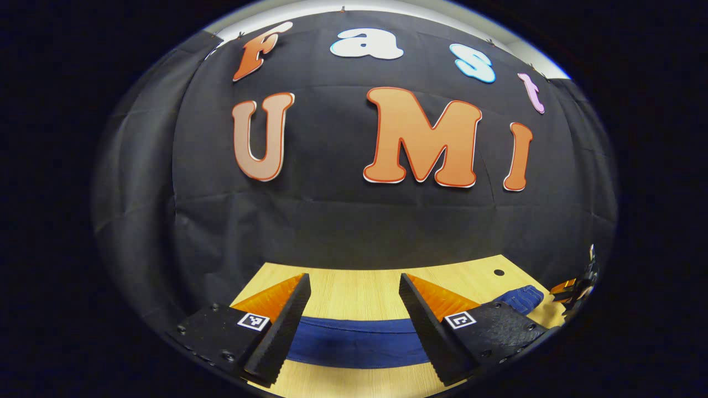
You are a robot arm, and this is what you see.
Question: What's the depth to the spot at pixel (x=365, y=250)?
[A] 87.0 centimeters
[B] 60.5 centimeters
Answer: B

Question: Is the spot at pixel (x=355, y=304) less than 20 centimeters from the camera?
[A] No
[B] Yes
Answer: A

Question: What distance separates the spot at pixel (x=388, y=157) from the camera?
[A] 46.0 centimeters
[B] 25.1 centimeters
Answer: A

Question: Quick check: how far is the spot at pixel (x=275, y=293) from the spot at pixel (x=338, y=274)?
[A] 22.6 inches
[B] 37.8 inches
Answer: A

